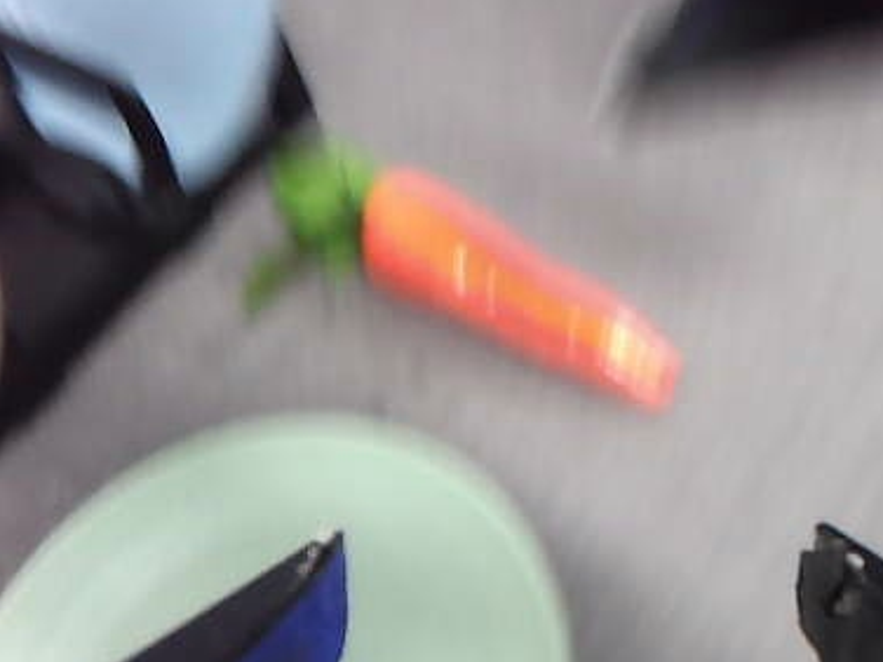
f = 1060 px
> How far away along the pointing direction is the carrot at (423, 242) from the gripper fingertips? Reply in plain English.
Counting only the direction the gripper points, the carrot at (423, 242) is ahead of the jaw tips by 290 mm.
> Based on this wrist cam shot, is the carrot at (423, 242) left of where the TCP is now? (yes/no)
Yes
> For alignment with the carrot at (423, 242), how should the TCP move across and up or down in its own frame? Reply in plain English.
Aligning the claw with the carrot at (423, 242) in the gripper's frame takes 61 mm left and 35 mm down.
